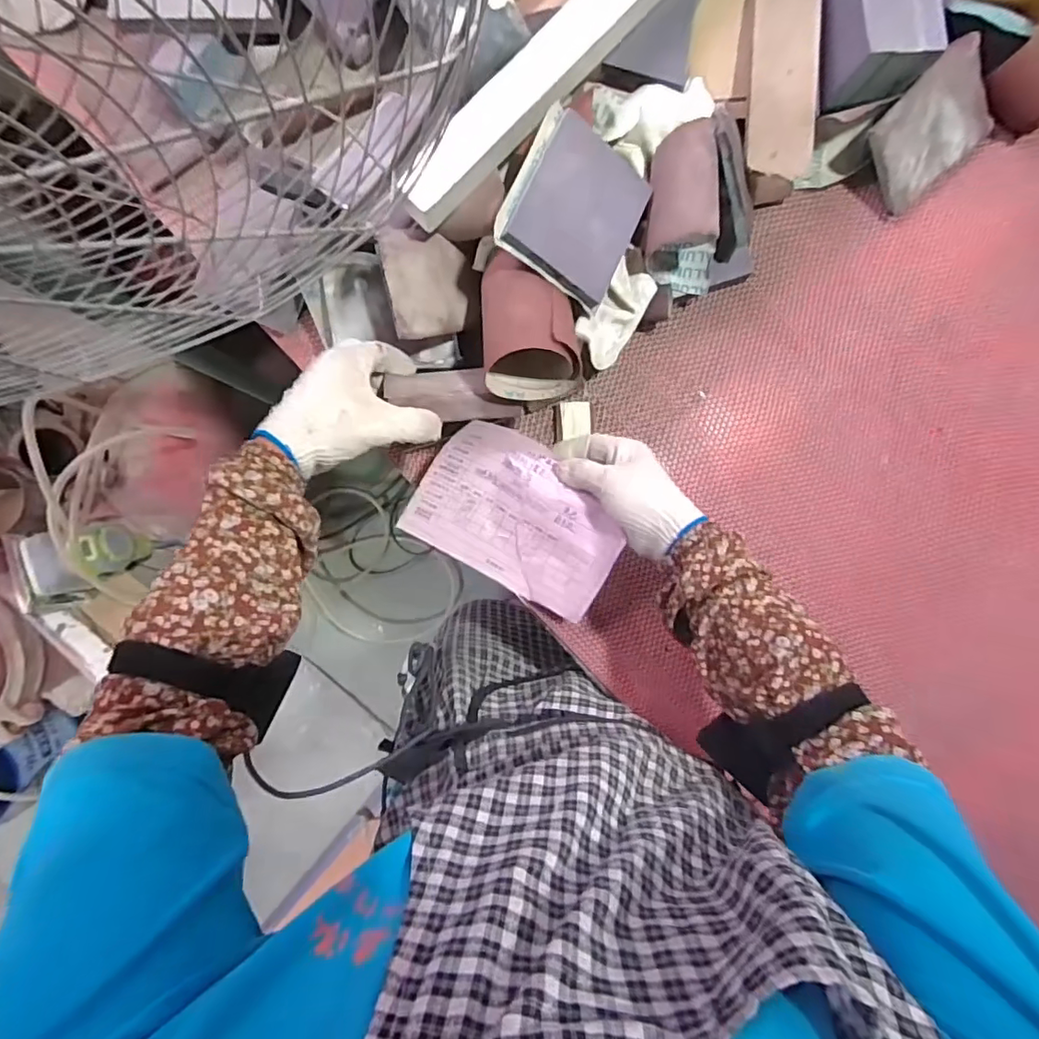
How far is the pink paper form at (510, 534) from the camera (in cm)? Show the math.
Endpoints: (431, 462), (613, 566)
Actual span ≈ 20.0 cm
Span in pixels = √((613 − 431)² + (566 − 462)²) = 210 px
Focal length ≈ 560 px
Distance = focal length × actual span ÷ span in pixels = 560 × 20.0 ÷ 210 = 53.3 cm
